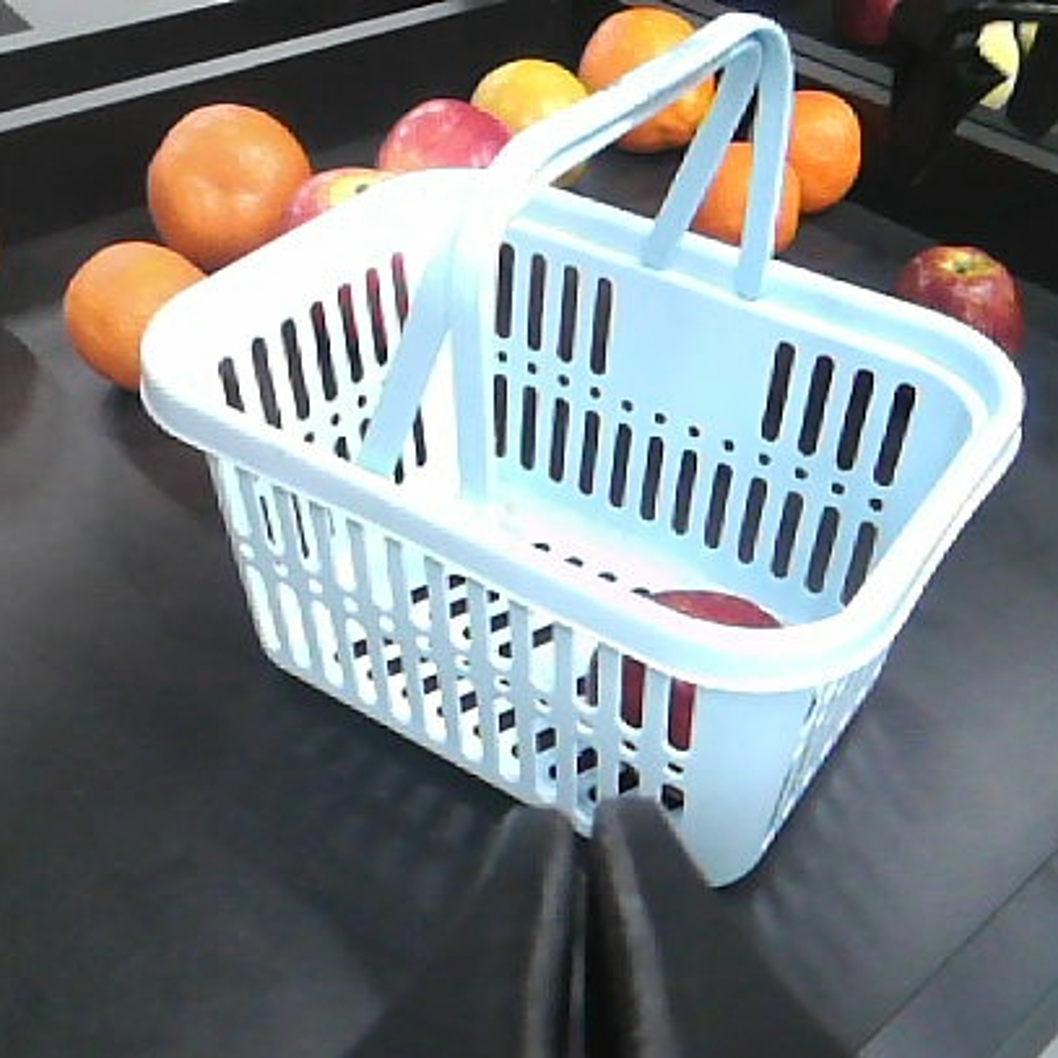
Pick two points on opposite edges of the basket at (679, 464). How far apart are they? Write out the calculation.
Real size ≈ 28.0 cm
Opposite edges: (295, 674), (947, 318)
Size in the image = sqrt((947 - 295)^2 + (674 - 318)^2) = 743 px
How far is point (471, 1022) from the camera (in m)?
0.079
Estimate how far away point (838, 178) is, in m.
0.811
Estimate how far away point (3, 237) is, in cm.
76.9
